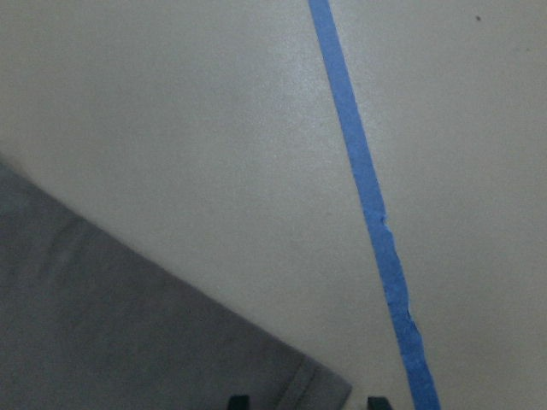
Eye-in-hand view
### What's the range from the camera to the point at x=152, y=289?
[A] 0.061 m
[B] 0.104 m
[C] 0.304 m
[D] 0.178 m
D

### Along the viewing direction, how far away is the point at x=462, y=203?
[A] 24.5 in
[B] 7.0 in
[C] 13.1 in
B

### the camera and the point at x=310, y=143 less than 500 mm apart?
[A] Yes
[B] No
A

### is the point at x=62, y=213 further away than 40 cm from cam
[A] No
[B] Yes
A

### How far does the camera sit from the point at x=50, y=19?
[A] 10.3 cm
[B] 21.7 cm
B

